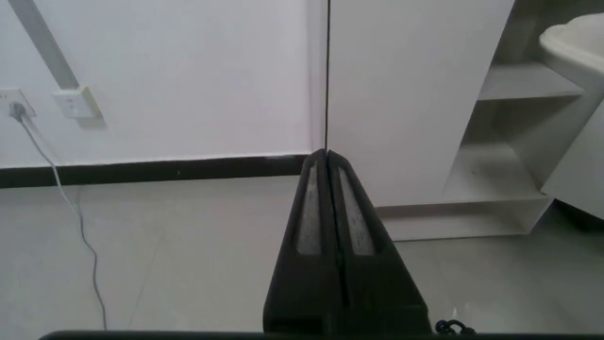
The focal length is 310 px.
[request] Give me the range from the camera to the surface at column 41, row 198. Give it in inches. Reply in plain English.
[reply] 37.4 inches, roughly.
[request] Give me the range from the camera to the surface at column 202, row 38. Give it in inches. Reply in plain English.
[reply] 29.0 inches, roughly.
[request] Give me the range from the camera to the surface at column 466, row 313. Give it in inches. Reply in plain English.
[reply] 27.2 inches, roughly.
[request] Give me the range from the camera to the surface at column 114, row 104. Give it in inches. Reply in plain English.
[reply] 32.7 inches, roughly.
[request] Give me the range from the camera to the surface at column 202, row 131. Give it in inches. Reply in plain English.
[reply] 35.2 inches, roughly.
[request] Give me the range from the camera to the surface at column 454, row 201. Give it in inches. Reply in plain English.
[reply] 28.8 inches, roughly.
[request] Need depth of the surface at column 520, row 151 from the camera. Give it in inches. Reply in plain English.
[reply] 31.8 inches from the camera.
